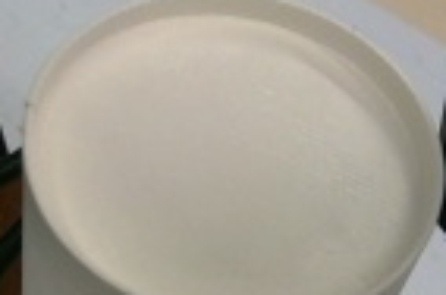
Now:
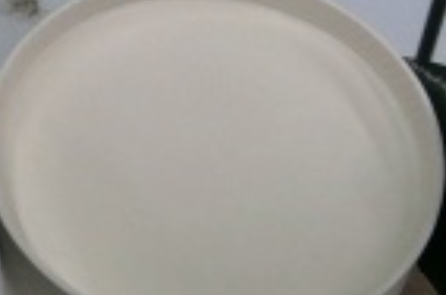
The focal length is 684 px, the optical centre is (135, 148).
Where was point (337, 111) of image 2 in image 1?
moved
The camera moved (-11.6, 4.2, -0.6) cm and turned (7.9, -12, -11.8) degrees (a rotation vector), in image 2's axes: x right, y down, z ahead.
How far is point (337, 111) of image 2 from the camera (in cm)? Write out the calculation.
Match in image 1: it moved, so can't triangulate
Depth by eye ≈ 9.5 cm
